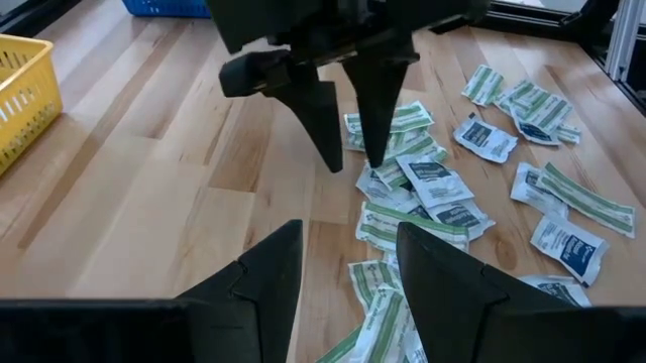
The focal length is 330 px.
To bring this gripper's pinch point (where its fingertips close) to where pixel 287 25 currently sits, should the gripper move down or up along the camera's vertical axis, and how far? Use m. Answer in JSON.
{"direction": "up", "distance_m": 0.101}

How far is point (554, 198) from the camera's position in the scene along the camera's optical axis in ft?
0.95

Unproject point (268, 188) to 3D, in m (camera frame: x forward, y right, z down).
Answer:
(0.264, -0.045, 0.003)

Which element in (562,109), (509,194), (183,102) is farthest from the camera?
(562,109)

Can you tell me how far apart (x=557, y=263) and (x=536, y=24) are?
1.428 feet

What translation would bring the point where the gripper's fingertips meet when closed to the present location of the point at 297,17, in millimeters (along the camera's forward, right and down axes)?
(59, -24, -105)

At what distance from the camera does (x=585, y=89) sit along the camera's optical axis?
0.43 metres

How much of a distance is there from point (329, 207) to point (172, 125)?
0.16m

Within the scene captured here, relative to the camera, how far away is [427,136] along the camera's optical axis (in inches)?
12.77

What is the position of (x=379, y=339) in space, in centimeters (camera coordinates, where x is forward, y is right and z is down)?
(19.2, 3.2, 9.2)

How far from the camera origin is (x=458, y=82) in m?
0.40

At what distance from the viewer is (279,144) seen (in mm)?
296

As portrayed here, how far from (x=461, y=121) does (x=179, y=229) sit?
296 millimetres

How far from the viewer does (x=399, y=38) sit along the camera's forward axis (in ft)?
0.63

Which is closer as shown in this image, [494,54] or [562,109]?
[562,109]

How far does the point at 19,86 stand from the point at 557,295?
41.4 cm

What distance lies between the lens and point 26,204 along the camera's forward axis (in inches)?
8.94

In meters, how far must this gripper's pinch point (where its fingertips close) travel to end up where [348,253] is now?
0.13

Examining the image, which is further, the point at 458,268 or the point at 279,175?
the point at 279,175

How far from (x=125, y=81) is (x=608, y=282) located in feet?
1.51

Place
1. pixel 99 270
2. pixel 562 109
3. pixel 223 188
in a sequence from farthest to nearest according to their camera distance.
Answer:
pixel 562 109, pixel 223 188, pixel 99 270

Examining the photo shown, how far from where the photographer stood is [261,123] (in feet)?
1.02

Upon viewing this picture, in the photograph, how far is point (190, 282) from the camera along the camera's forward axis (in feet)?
0.68

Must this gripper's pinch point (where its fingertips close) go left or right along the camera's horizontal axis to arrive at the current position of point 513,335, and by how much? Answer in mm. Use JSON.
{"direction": "right", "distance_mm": 21}

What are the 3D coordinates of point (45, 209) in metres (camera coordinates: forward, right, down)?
(0.227, -0.196, 0.018)

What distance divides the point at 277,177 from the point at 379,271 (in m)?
0.11
